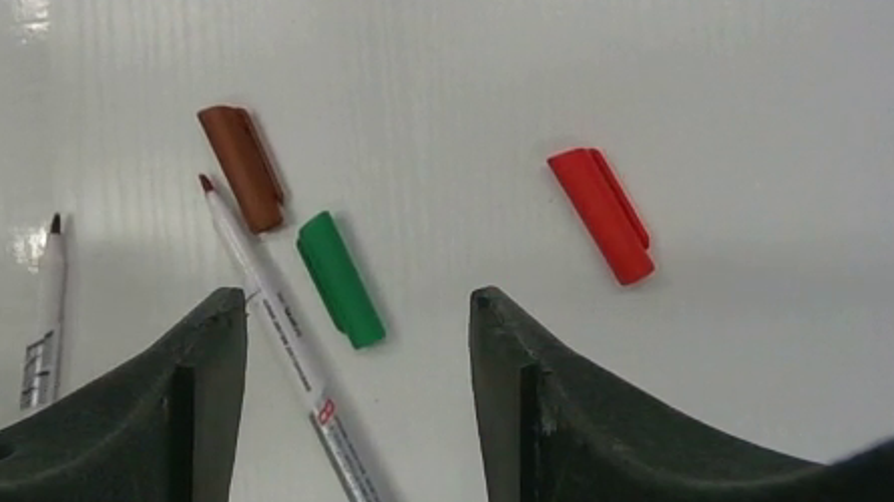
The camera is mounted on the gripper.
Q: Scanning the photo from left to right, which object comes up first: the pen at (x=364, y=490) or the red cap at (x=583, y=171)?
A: The pen
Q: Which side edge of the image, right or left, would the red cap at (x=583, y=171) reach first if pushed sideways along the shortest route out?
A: Right
